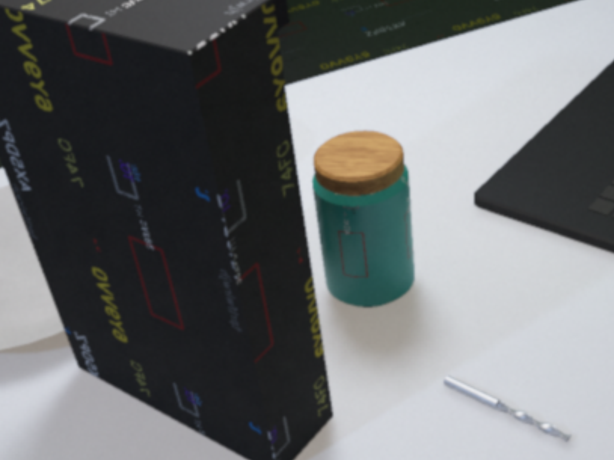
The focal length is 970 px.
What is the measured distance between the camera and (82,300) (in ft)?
2.031

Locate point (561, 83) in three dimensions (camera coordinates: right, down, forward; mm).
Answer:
(236, -135, 919)

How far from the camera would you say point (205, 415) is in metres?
0.602

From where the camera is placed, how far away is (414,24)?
2.567 m

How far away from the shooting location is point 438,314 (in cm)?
68.9

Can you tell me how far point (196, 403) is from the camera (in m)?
0.601

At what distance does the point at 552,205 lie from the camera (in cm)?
75.4

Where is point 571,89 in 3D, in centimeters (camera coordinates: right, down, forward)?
(24.2, -12.8, 90.9)

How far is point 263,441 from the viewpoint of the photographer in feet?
1.884

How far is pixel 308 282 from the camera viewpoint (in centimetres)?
54.9

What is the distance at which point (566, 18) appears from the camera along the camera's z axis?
3.346 ft

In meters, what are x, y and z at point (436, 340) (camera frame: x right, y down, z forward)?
(0.089, 0.076, 0.669)
